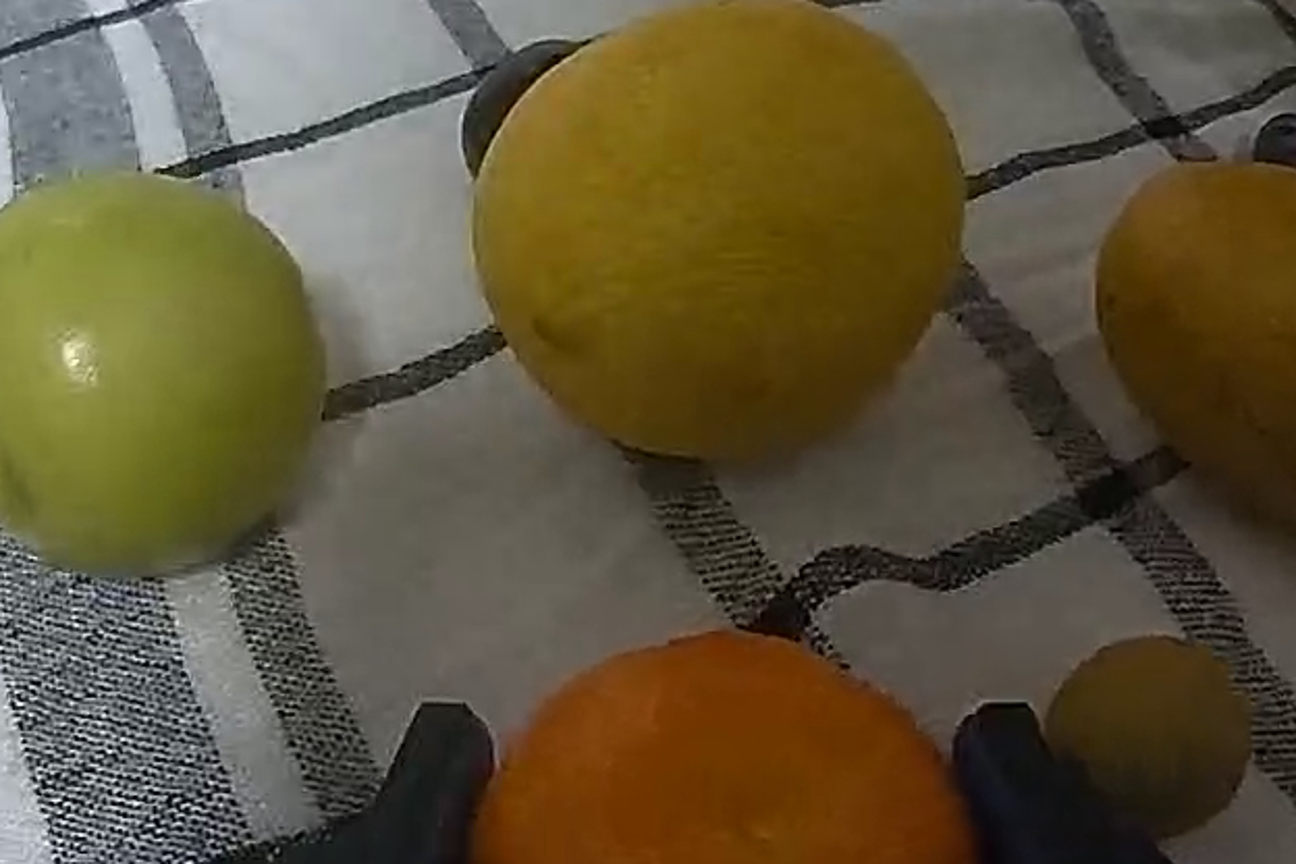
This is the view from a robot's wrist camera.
width across the lemon at [717, 223]	6 centimetres
the orange at [717, 850] distance from lens	9 centimetres
